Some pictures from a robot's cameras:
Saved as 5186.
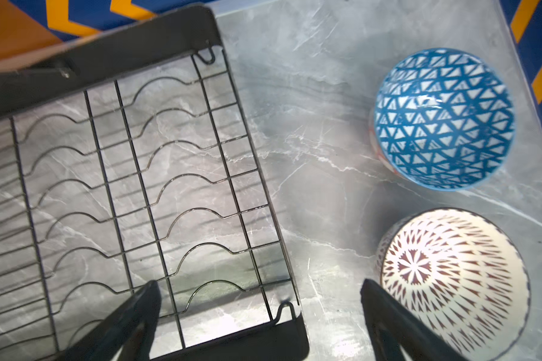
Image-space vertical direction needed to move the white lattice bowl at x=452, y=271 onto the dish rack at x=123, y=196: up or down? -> up
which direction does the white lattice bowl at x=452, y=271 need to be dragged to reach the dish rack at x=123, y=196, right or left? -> left
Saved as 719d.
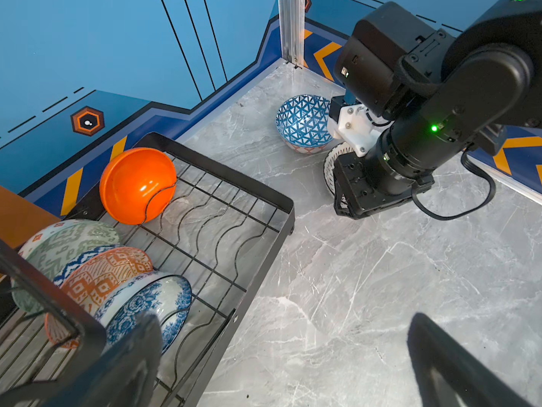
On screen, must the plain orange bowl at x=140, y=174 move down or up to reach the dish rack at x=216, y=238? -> down
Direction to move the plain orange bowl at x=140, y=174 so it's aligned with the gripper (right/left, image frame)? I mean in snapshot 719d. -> right
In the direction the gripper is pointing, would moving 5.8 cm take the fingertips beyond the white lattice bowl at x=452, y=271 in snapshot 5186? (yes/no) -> no
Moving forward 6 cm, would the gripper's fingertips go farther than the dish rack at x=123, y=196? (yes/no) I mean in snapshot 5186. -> no
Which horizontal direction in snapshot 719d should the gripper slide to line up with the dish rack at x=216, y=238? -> left
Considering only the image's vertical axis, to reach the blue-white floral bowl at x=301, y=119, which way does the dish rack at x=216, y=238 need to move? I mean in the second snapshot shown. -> up
